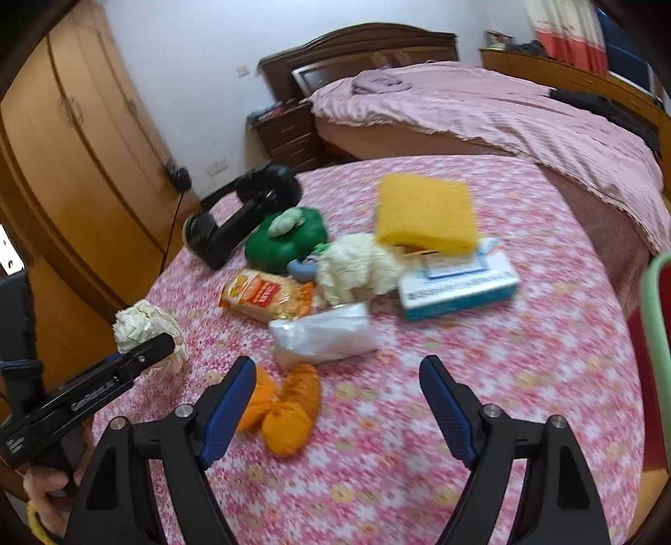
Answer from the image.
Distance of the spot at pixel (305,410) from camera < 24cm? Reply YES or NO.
YES
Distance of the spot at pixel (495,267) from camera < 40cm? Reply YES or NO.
YES
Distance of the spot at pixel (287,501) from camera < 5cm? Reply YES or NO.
NO
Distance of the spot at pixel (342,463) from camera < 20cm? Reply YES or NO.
YES
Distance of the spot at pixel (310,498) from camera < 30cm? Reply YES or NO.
YES
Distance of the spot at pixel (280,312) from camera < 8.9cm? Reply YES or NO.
NO
